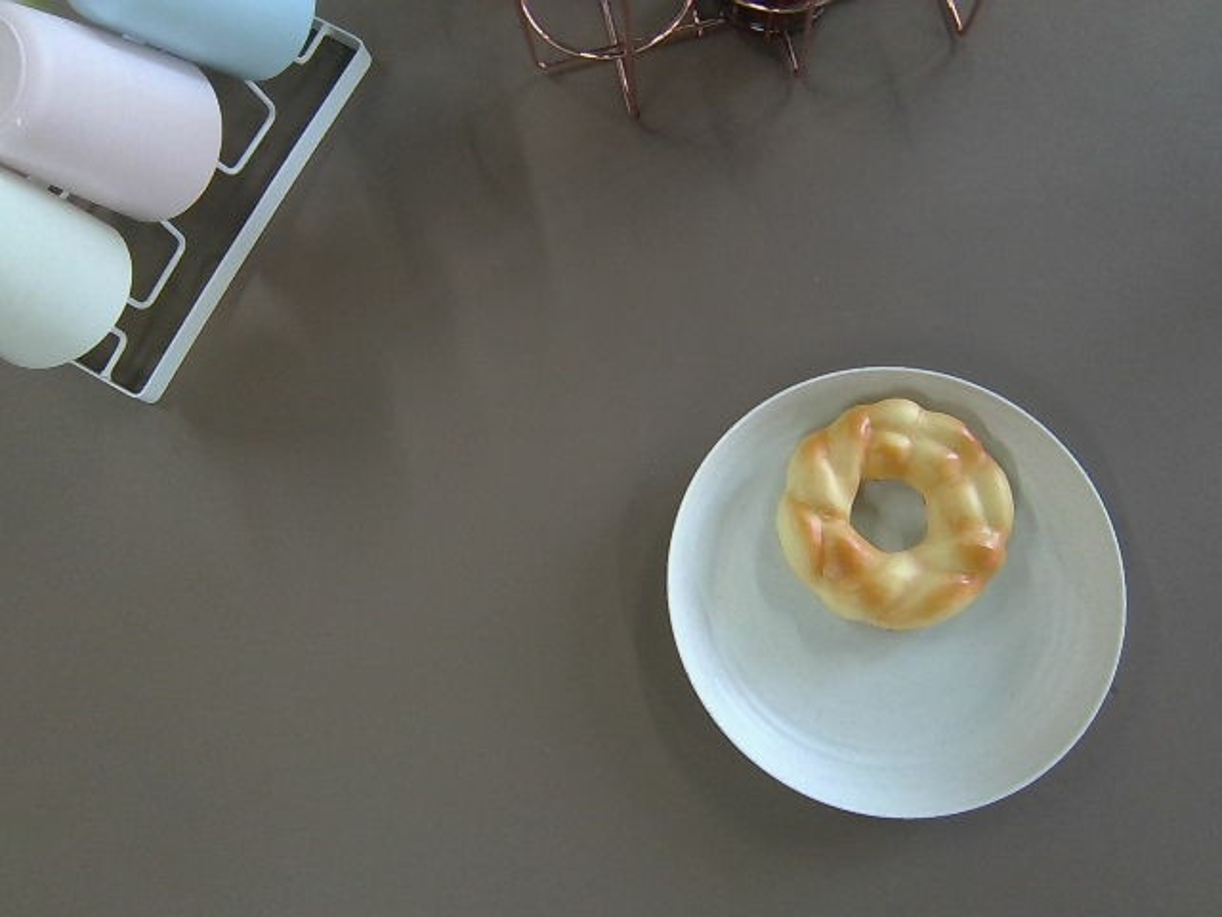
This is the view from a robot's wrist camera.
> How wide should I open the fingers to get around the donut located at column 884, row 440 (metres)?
0.101 m
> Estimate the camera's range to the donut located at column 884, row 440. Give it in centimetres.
40.6 cm
